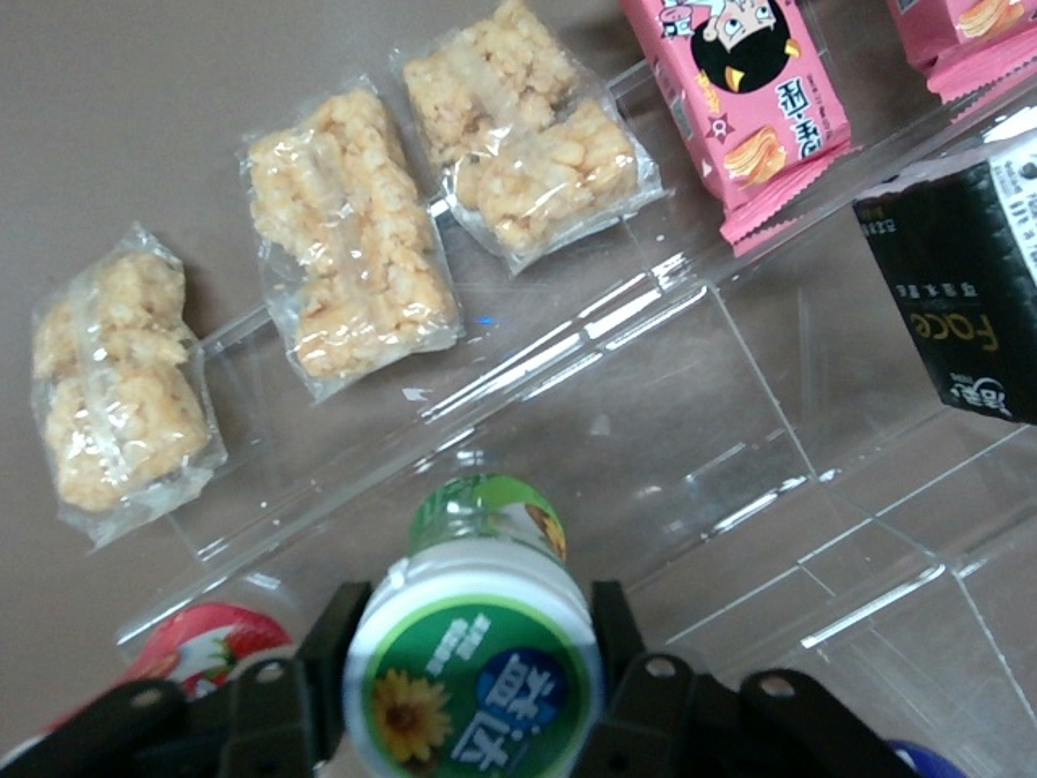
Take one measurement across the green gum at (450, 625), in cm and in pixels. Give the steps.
True size ~ 4.6 cm
Opposite edges: (357, 625), (593, 625)
Apparent size = 593 - 357 = 236 px
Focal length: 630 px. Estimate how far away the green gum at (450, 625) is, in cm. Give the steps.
Distance from the camera = focal length * true size / apparent size = 630 * 4.6 / 236 = 12.3 cm
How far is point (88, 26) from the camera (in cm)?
27.0
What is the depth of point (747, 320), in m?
0.285
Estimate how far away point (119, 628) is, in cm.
29.7
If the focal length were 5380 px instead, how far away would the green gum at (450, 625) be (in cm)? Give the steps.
Distance from the camera = focal length * true size / apparent size = 5380 * 4.6 / 236 = 104.9 cm
